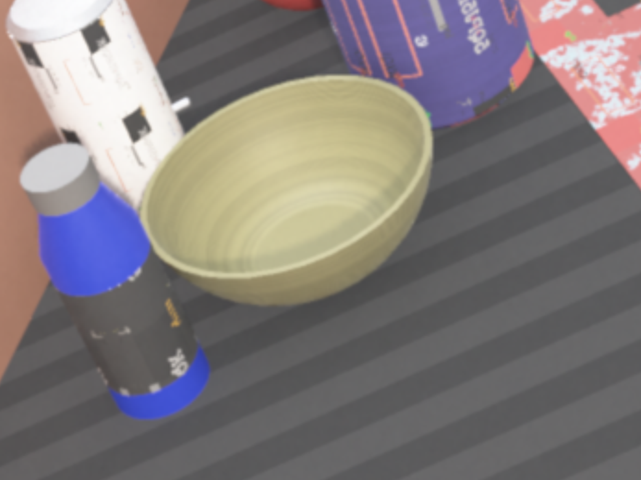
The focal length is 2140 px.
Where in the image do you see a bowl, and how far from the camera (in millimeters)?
[292, 191], 999 millimeters

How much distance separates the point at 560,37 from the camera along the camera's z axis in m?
2.383

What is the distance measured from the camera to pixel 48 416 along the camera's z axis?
0.944m

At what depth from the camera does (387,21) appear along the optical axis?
38.11 inches

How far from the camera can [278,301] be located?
91.8cm

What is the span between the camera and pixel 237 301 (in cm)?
92.9

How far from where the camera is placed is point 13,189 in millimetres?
993

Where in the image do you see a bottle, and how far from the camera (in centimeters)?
[113,287], 87.4 centimeters
